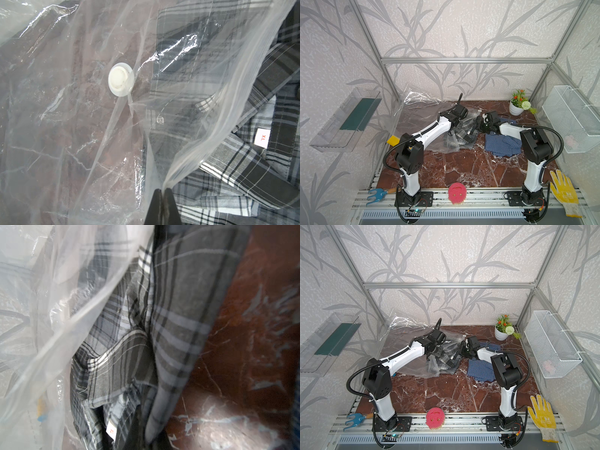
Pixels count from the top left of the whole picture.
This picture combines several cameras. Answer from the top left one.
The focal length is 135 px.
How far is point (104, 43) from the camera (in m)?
0.256
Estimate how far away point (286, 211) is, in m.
0.161
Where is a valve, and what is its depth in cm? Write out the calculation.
Pixel: (121, 79)
Edge pixels: (116, 95), (125, 63)
Size in the image = √((125 − 116)² + (95 − 63)²) = 33 px
Real size ≈ 5.7 cm
Distance from the camera = focal length × real size / size in the image = 135 × 5.7 / 33 = 23.3 cm
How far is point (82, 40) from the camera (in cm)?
26.9
